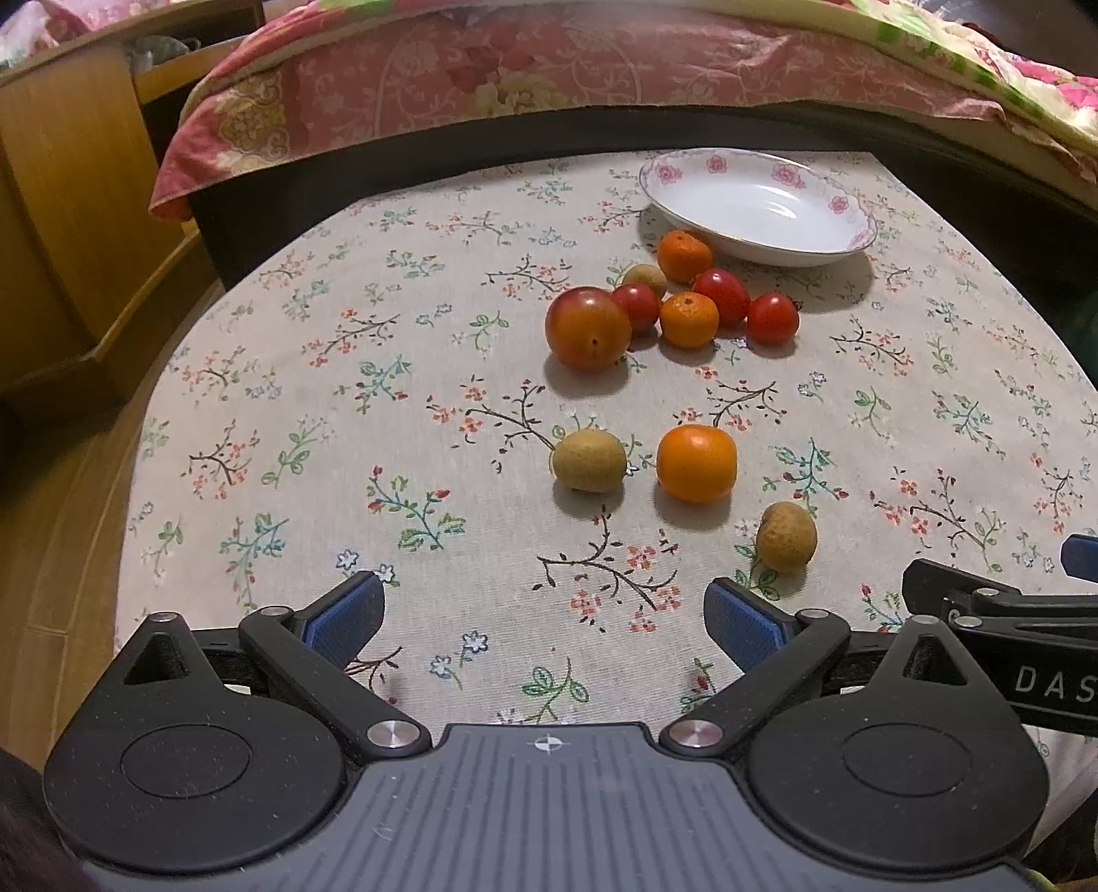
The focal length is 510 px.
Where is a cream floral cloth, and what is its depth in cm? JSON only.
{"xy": [371, 404], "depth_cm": 25.6}
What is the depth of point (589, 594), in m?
0.190
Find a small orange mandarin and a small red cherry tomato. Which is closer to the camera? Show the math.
Small orange mandarin: pixel (695, 456), depth ≈ 19.6 cm
Small red cherry tomato: pixel (772, 314), depth ≈ 25.4 cm
Compare the depths: 19.6 < 25.4
Closer to the camera: small orange mandarin
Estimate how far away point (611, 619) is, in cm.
18.4
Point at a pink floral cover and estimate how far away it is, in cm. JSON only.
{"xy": [318, 81], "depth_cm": 35.5}
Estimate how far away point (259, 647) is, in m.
0.077
